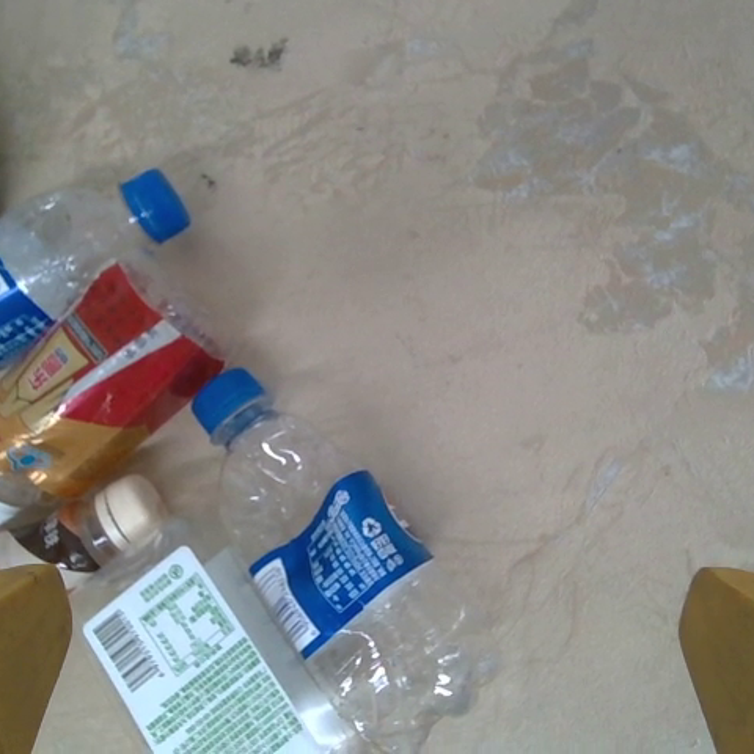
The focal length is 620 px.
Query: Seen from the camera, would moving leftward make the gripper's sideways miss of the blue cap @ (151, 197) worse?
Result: no
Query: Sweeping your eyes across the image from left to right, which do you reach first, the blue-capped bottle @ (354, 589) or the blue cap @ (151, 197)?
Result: the blue cap
